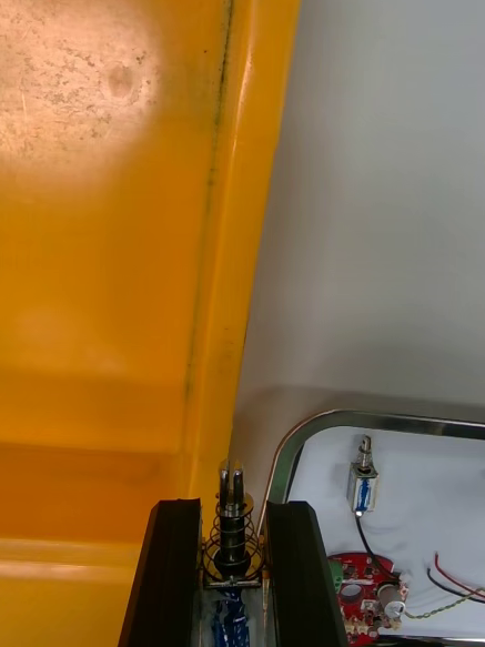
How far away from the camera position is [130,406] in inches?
10.61

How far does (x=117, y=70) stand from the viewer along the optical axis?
0.648 ft

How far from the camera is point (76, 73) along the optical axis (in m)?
0.20

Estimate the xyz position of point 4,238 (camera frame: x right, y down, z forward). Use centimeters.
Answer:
(-12.4, -4.5, 22.4)

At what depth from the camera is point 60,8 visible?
0.19 m

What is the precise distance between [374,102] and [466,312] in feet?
0.44

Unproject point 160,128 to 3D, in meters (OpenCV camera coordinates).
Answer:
(-0.040, -0.096, 0.209)

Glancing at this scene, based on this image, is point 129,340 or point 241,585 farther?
point 129,340

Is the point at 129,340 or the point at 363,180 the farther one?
the point at 129,340

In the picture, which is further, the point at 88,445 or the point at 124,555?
the point at 88,445

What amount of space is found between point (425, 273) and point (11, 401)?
10.11 inches

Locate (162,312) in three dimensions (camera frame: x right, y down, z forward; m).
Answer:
(-0.045, -0.006, 0.246)

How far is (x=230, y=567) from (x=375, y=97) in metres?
0.21

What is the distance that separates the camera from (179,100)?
0.20m

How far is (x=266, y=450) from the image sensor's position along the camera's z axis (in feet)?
0.95

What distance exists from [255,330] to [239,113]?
13.3cm

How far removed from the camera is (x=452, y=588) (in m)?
0.35

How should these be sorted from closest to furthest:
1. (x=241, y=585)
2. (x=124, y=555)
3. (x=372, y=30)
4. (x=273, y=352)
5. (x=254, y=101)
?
(x=241, y=585) < (x=254, y=101) < (x=372, y=30) < (x=124, y=555) < (x=273, y=352)

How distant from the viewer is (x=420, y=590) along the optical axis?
0.35m

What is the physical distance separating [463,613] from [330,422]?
258 millimetres

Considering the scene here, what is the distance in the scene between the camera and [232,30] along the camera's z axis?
0.19 meters

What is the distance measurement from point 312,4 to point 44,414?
0.27m

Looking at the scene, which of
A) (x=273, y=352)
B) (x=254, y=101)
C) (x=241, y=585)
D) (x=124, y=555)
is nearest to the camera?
(x=241, y=585)
